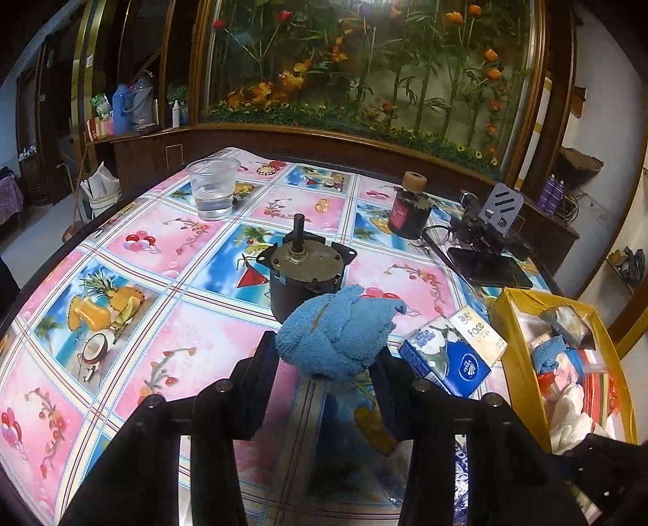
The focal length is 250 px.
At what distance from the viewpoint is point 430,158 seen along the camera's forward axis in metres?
1.066

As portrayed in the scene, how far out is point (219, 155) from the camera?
49.4 cm

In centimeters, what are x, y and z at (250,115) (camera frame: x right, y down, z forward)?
(-38.3, -82.9, 108.8)

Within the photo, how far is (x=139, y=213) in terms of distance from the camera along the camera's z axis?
0.290 m

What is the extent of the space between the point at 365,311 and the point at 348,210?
0.308m

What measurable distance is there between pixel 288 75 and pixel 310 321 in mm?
1303

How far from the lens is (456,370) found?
164mm

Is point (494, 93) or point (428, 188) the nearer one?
point (428, 188)

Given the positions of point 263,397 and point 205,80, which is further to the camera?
point 205,80

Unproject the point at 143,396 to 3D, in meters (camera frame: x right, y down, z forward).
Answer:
(-0.134, 0.093, 0.133)

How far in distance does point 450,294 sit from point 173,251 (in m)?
0.335

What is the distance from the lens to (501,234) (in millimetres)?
321

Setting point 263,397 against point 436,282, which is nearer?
point 263,397

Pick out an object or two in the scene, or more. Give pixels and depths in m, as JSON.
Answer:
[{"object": "blue terry cloth", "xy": [338, 330], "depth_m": 0.104}, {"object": "yellow box", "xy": [510, 351], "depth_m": 0.188}, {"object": "dark jar", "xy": [409, 213], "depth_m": 0.330}, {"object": "phone stand", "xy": [502, 206], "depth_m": 0.318}, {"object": "dark motor", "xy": [304, 279], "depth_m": 0.172}]

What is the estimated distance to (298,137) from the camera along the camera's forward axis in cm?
109.3

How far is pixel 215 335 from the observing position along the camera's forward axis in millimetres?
189

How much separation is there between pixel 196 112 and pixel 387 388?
1.558m

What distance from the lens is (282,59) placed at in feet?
2.950
